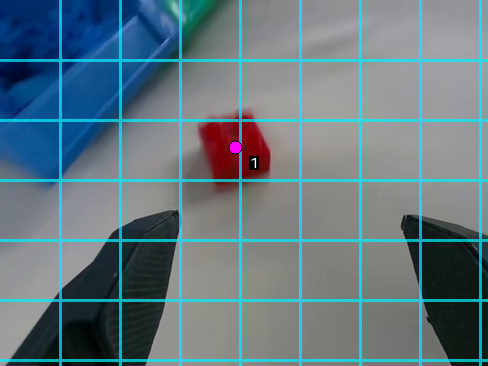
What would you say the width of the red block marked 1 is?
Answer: 3.3cm
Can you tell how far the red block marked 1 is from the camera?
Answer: 18.0cm
